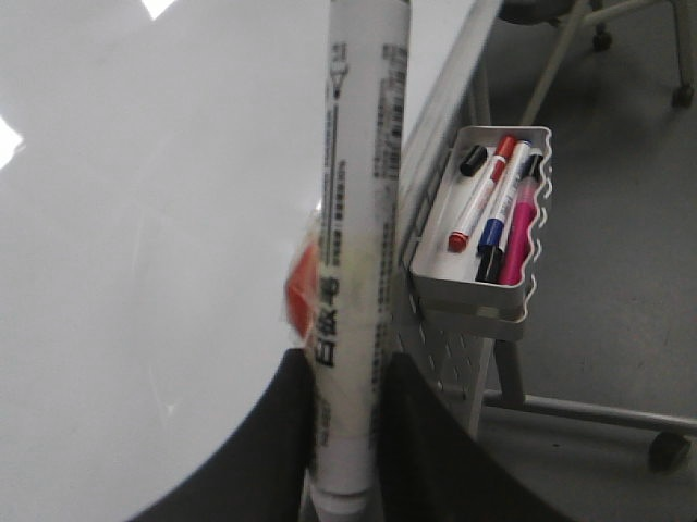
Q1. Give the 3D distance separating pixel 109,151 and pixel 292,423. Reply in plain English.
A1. 0.151 meters or so.

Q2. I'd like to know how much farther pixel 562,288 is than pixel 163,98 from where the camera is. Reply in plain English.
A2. Around 1.018 meters deeper.

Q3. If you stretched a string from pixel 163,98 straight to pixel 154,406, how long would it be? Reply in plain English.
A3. I'd say 0.122 meters.

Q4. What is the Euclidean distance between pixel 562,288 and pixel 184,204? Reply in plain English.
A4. It comes to 1.181 meters.

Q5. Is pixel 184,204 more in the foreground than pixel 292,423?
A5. No

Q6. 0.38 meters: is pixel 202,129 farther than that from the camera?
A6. No

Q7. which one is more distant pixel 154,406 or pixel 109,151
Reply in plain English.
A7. Pixel 109,151 is deeper.

